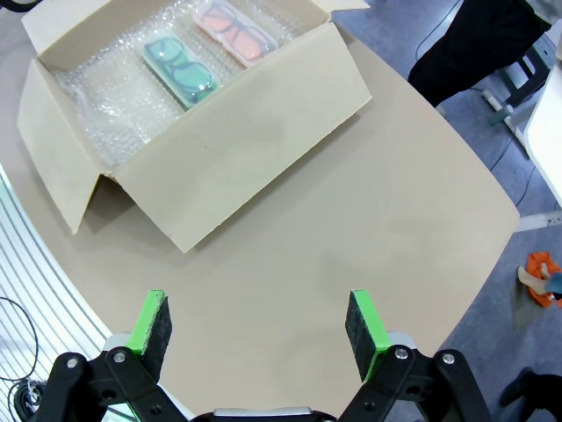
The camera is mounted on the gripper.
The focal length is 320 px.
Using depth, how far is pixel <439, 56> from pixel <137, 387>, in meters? The 3D distance between pixel <439, 56> and pixel <137, 387> comes to 1.173m.
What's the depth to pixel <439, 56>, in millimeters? Seen from the camera, pixel <439, 56> lies at a depth of 898mm.
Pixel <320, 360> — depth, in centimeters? Seen from the camera, pixel <320, 360> lies at a depth of 40.1cm.
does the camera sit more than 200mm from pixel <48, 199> yes
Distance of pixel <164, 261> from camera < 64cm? yes
